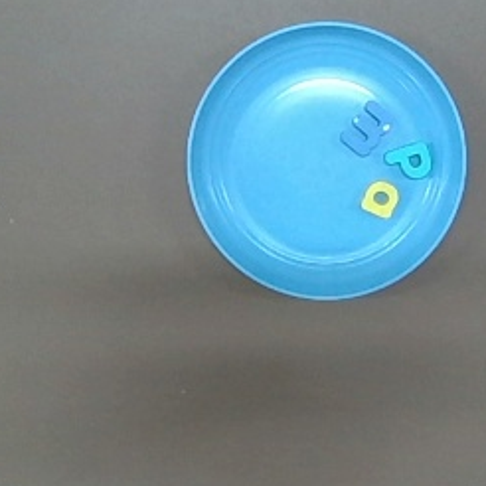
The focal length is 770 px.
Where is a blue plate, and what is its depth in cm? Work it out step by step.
Pixel: (251, 210)
Edge pixels: (186, 161), (467, 161)
Apparent size = 467 − 186 = 281 px
Real size ≈ 19.8 cm
Distance = focal length × real size / apparent size = 770 × 19.8 / 281 = 54.3 cm
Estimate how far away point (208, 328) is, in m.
0.585
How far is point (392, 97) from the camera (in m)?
0.551
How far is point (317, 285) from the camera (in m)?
0.560
